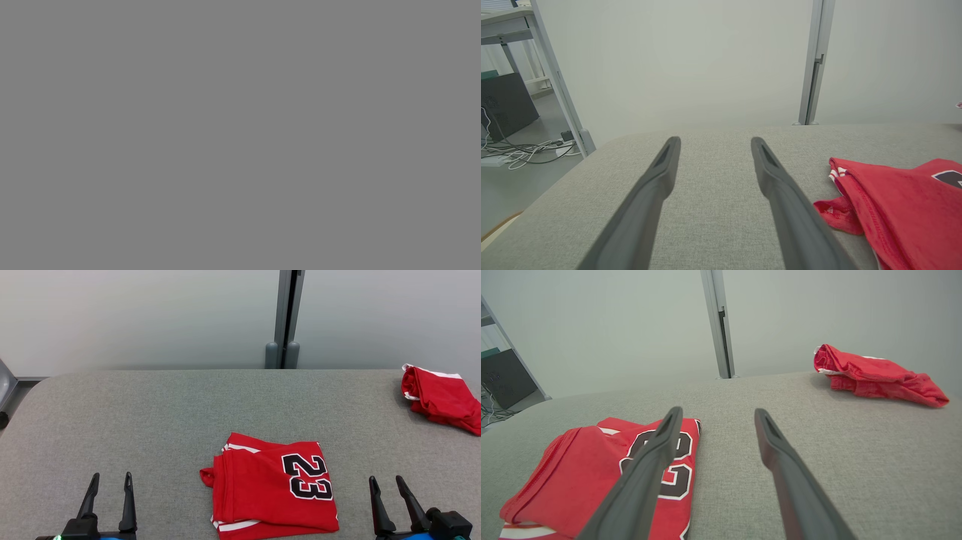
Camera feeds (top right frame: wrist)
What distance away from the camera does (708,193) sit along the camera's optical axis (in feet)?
0.883

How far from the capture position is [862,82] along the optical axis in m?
0.681

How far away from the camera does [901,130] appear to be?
399 mm

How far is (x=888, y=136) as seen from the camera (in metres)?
0.379

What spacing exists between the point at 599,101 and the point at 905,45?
3.993ft

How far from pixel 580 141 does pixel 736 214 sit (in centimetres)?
105.2

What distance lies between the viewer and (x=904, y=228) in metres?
0.171

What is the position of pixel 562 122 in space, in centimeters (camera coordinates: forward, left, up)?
(157.1, 139.1, 5.2)

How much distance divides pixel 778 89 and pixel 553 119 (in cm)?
207.1

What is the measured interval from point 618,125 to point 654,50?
15.90 inches

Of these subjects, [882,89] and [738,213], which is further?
[882,89]

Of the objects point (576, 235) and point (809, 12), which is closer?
point (576, 235)

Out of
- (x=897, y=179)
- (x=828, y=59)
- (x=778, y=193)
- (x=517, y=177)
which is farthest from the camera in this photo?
(x=517, y=177)

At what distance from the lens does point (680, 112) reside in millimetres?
796

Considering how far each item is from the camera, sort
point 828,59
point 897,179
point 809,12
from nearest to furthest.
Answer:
point 897,179, point 809,12, point 828,59

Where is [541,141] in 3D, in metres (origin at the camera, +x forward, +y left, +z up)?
(1.313, 1.330, -0.096)

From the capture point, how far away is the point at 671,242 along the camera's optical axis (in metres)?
0.210

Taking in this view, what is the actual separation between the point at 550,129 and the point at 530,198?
883 mm

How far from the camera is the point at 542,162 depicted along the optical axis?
1.085m

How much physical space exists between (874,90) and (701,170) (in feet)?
2.485

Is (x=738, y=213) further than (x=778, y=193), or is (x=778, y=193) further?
(x=738, y=213)

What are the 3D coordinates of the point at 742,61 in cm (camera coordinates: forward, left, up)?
(68.2, -7.9, 25.1)

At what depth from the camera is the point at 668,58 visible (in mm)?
700
